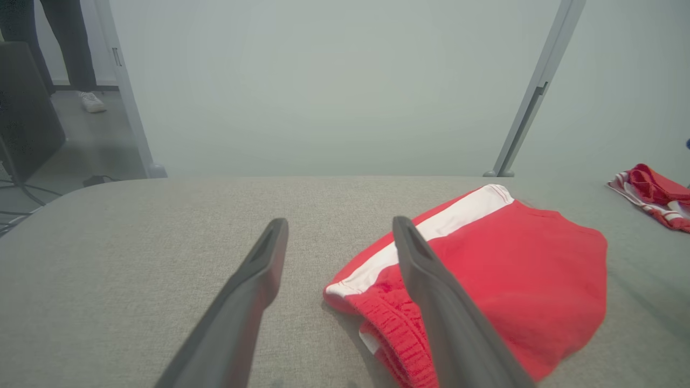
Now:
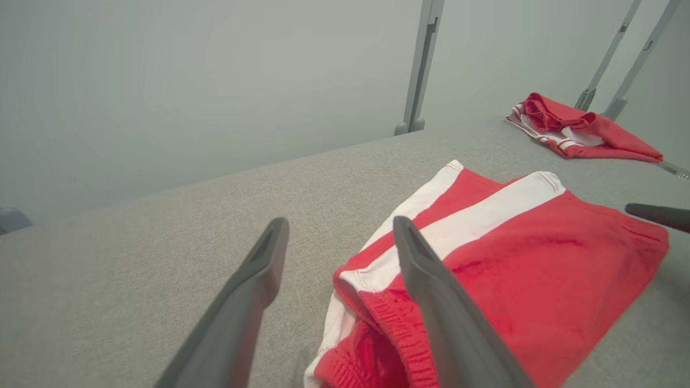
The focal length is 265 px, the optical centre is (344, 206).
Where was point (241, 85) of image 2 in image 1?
[362, 111]
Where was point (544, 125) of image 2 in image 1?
[649, 195]
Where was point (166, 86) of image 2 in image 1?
[306, 100]
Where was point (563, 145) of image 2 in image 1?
[668, 216]
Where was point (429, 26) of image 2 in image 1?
[537, 88]
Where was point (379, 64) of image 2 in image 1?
[483, 114]
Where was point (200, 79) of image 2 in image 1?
[333, 99]
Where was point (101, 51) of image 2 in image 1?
[271, 65]
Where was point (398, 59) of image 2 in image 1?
[501, 112]
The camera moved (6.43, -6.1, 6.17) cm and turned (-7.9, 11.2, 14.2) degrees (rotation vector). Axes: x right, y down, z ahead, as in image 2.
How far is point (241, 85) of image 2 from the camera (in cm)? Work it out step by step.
Same point in image 1: (362, 111)
Lens distortion: small
Corrected for the turn = (362, 111) rotated by (7.9, -11.2, -14.2) degrees = (279, 71)
Parallax in x = 279 - 241 = 38 px
Pixels from centre = 279 - 344 = -65 px
Depth = (focal length * move right - pixels from centre * move ahead) / parallax = (265 * 6.43 - (-65) * 6.17) / 38 = (1703.95 - (-401.05)) / 38 = 2105 / 38 = 55.4 cm
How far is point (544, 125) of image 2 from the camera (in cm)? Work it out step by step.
Same point in image 1: (649, 195)
Lens distortion: too large to triangulate
Estimated depth ~ 43.6 cm
